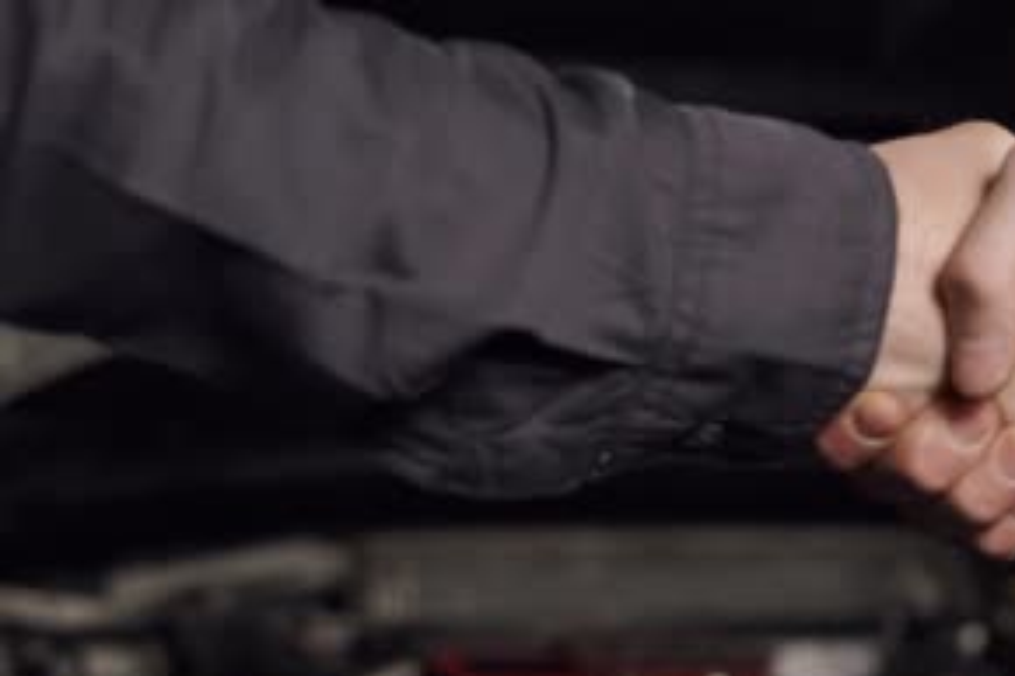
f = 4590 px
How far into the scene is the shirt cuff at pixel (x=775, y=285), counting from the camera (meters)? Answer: 1.619 meters
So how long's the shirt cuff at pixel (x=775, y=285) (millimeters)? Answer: 120 millimeters
